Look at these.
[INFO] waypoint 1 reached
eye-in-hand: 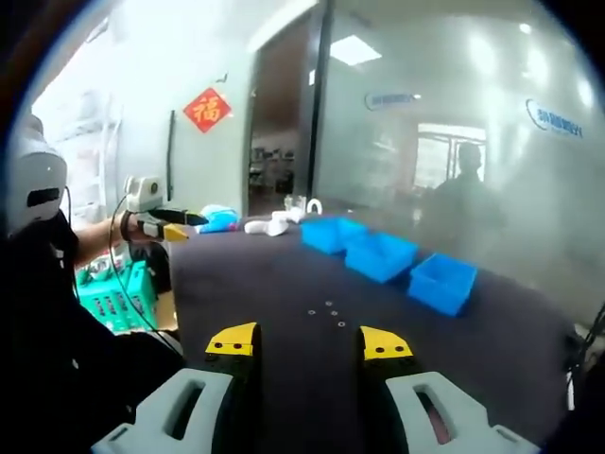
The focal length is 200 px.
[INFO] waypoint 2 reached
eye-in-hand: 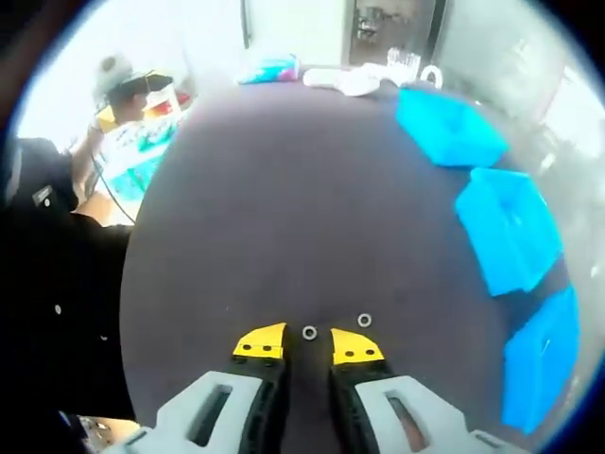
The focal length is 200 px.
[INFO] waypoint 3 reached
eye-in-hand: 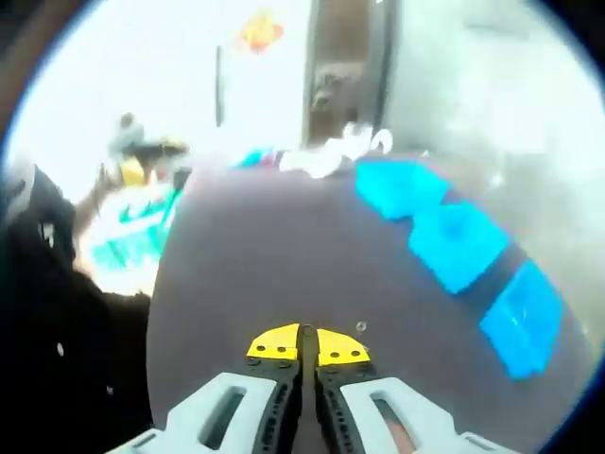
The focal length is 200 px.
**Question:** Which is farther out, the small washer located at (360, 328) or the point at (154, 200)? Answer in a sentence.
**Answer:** From the camera's viewpoint, the farther of the small washer located at (360, 328) and the point at (154, 200) is the point at (154, 200).

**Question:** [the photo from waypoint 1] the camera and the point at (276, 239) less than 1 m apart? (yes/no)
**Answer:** Yes

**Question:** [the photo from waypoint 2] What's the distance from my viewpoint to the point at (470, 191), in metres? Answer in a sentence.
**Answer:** The point at (470, 191) has a depth from the camera of 0.147 m.

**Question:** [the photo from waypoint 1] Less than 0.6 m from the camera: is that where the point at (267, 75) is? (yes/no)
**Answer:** No

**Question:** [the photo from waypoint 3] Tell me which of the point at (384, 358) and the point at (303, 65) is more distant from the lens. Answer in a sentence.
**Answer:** Between the point at (384, 358) and the point at (303, 65), the one lying at greater depth is the point at (303, 65).

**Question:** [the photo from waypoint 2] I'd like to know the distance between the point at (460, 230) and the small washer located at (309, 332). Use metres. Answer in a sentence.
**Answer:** The 3D distance between the point at (460, 230) and the small washer located at (309, 332) comes to 0.168 m.

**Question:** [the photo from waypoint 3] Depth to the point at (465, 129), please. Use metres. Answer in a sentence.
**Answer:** The distance from the camera to the point at (465, 129) is 0.385 m.

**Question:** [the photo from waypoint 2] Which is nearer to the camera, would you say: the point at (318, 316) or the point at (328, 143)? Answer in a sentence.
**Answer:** The nearer to the camera, of the point at (318, 316) and the point at (328, 143), is the point at (318, 316).

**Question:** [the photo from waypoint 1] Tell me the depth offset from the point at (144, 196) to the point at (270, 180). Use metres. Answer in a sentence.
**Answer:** The front-to-back separation from the point at (144, 196) back to the point at (270, 180) is 1.259 m.

